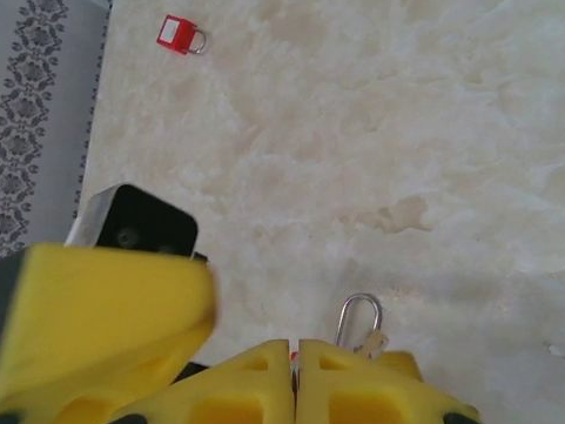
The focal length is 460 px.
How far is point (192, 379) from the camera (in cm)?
7.4
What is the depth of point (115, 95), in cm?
66.8
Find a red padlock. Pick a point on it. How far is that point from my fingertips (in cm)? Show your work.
Where the fingertips would meet: at (291, 365), depth: about 9.3 cm
Red padlock: at (176, 32), depth: about 55.7 cm
Forward = object depth - fingertip depth = 55.7 - 9.3 = 46.4 cm
Right of the fingertips: about -13.5 cm
Down from the fingertips: about -22.7 cm
Straight-line distance = sqrt(forward^2 + right^2 + down^2) = sqrt(46.4^2 + (-13.5)^2 + (-22.7)^2) = 53.4 cm
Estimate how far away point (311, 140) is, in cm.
41.5
